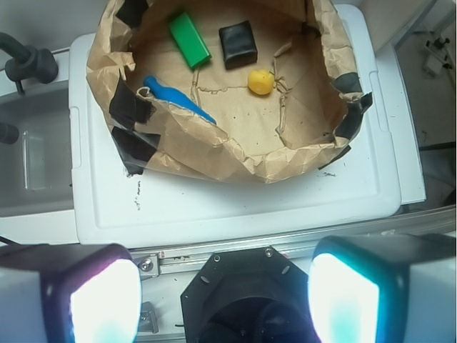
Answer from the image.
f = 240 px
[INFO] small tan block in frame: Nope.
[INFO] white lid position in the image: (x=215, y=207)
[INFO] the black square block width estimate (inches): 1.6
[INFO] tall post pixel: No tall post in view.
[INFO] green block position in the image: (x=189, y=39)
